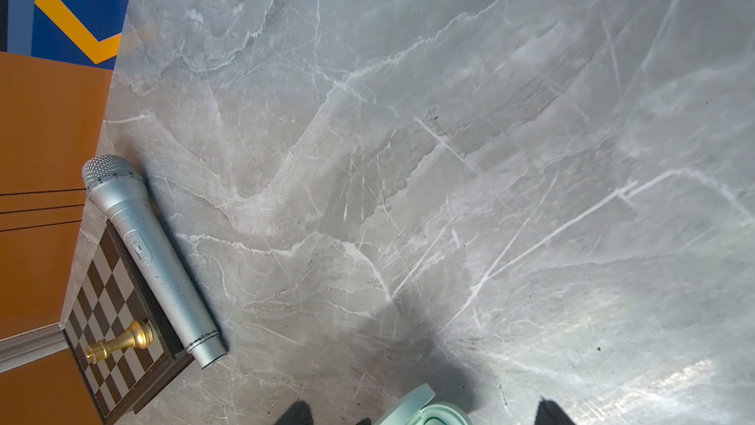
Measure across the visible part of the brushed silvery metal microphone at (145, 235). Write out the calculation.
True span ≈ 23.1 cm
Edges: (95, 156), (222, 355)
Span in pixels = √((222 - 95)² + (355 - 156)²) = 236 px
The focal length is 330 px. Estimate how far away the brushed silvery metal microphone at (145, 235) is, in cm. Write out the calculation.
Distance from the camera = focal length × true span / span in pixels = 330 × 23.1 / 236 = 32.3 cm
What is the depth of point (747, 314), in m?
0.139
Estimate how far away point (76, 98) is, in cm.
38.8
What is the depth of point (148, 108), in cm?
34.1
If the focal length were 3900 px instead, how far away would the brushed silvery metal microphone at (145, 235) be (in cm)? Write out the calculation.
Distance from the camera = focal length × true span / span in pixels = 3900 × 23.1 / 236 = 381.7 cm
